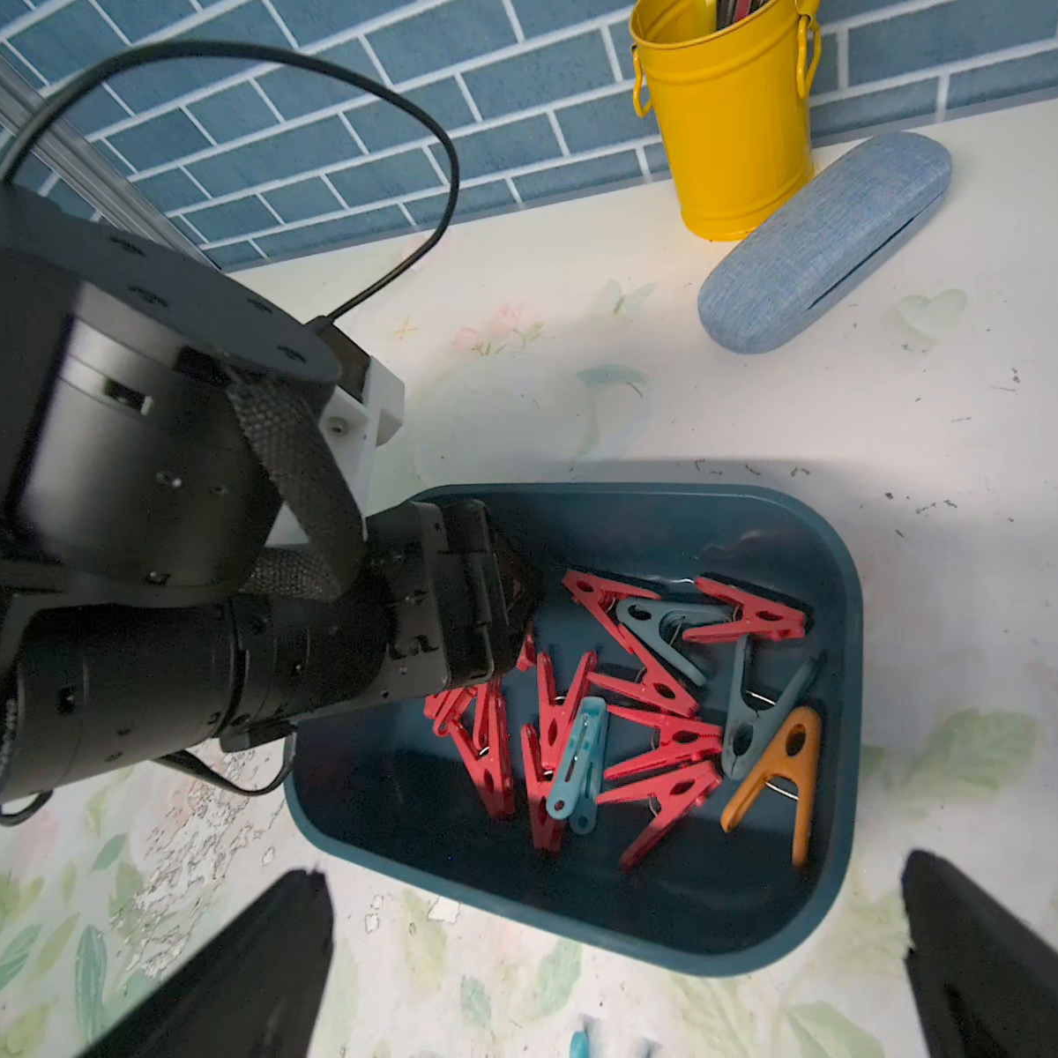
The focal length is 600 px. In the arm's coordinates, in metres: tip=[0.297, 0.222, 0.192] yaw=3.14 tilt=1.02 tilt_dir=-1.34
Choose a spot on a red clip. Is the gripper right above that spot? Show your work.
Red clip: at (770, 619)
Spot straight below the gripper: (755, 903)
Offset right in the image ≈ 0.021 m
Offset up in the image ≈ 0.110 m
Image right, in the arm's axes = (cos(yaw), sin(yaw)) = (cos(3.14), sin(3.14)) = (-1.000, 0.002)
Image up, in the arm's axes = (-sin(yaw), cos(yaw)) = (-0.002, -1.000)
Move = offset right · image right + offset up · image up = 0.021 · (-1.000, 0.002) + 0.110 · (-0.002, -1.000) = (-0.021, -0.110) m
Target = tip + move = (0.297, 0.222) + (-0.021, -0.110) = (0.276, 0.112) m
Length of the move = √((-0.021)² + (-0.110)²) = 0.112 m
Lined up (within 0.02 m)? 0.112 ≥ 0.02, so no
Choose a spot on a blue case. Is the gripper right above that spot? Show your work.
Blue case: at (864, 207)
Spot straight below the gripper: (755, 903)
Offset right in the image ≈ 0.102 m
Offset up in the image ≈ 0.317 m
Image right, in the arm's axes = (cos(yaw), sin(yaw)) = (cos(3.14), sin(3.14)) = (-1.000, 0.002)
Image up, in the arm's axes = (-sin(yaw), cos(yaw)) = (-0.002, -1.000)
Move = offset right · image right + offset up · image up = 0.102 · (-1.000, 0.002) + 0.317 · (-0.002, -1.000) = (-0.103, -0.317) m
Target = tip + move = (0.297, 0.222) + (-0.103, -0.317) = (0.194, -0.095) m
Length of the move = √((-0.103)² + (-0.317)²) = 0.333 m
Lined up (within 0.02 m)? 0.333 ≥ 0.02, so no
